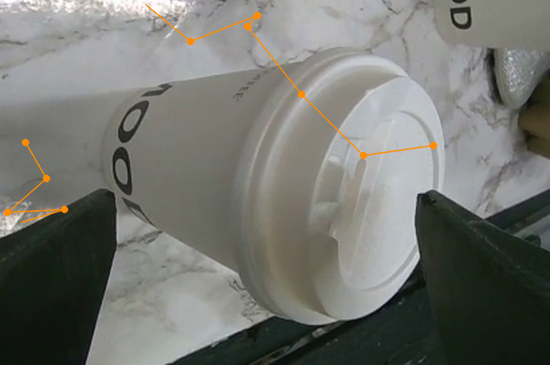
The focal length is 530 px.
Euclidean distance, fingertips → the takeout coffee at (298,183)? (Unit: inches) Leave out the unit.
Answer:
0.7
